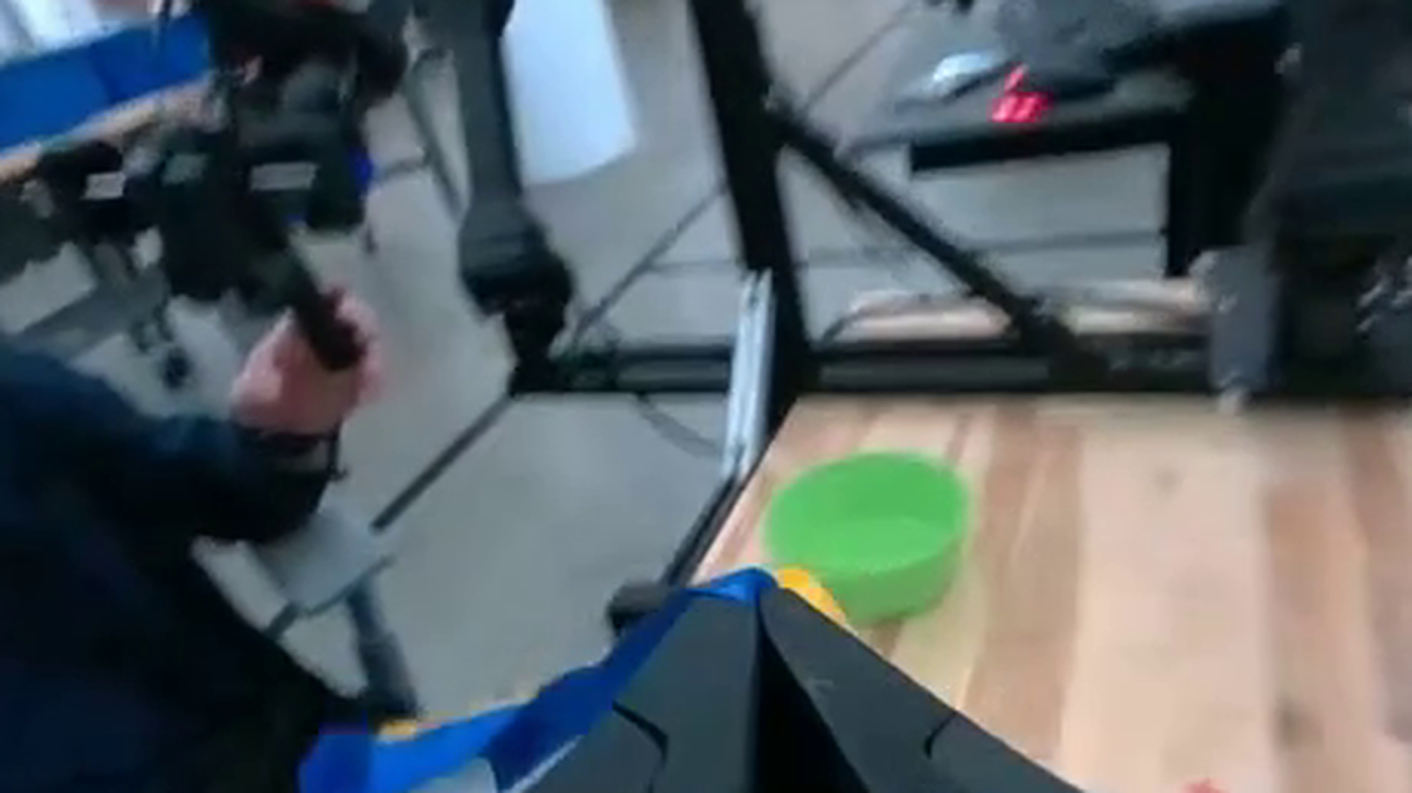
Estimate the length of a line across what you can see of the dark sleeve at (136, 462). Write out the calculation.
True span ~ 8.4 cm
Endpoints: (119, 510), (153, 419)
Span in pixels = sqrt((153 - 119)**2 + (510 - 419)**2) = 97 px
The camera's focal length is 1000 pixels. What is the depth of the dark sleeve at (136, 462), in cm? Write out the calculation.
Distance = focal length * true span / span in pixels = 1000 * 8.4 / 97 = 86.6 cm
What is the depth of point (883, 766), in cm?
6.5
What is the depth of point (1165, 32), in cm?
105.9
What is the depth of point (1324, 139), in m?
0.563
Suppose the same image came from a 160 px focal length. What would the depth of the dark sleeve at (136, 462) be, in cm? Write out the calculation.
Distance = focal length * true span / span in pixels = 160 * 8.4 / 97 = 13.9 cm
